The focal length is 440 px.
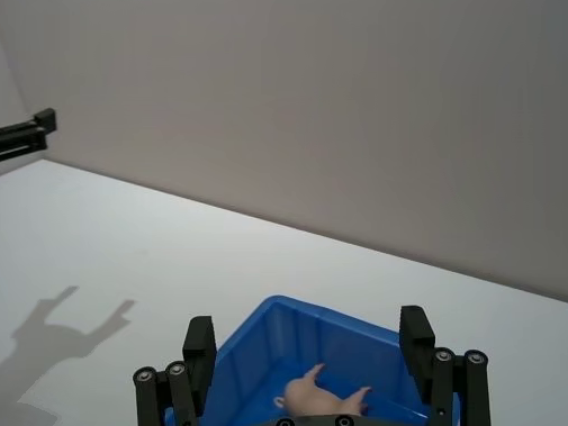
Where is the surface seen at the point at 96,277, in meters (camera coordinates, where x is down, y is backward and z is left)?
(0.081, -0.561, 0.236)

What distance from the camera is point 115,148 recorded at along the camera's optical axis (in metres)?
0.753

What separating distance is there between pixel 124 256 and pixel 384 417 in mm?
391

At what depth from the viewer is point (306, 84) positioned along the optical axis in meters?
0.512

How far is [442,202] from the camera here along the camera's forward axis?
49.0 centimetres

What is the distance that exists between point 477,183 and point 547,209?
2.77 inches

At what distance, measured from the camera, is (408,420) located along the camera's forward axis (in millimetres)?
362

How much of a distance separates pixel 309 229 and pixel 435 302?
8.06 inches

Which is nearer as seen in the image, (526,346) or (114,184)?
(526,346)

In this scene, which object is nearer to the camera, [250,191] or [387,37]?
[387,37]

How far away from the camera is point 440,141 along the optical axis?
1.503 feet

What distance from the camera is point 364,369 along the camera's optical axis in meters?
0.370

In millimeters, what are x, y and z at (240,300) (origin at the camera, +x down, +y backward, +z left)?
(101, -509, 50)

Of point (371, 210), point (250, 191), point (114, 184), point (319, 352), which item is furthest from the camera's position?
point (114, 184)

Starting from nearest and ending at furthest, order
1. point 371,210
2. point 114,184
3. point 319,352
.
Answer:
point 319,352
point 371,210
point 114,184

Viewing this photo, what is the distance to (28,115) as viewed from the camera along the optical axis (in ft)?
2.630

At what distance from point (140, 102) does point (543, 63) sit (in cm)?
53.2

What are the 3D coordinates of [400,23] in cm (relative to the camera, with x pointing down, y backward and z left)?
(-18.4, -42.4, -11.3)

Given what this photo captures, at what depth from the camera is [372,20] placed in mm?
438

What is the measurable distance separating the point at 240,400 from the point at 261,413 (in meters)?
0.021

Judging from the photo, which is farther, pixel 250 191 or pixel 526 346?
pixel 250 191

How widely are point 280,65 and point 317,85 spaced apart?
52 mm

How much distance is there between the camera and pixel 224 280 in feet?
1.774
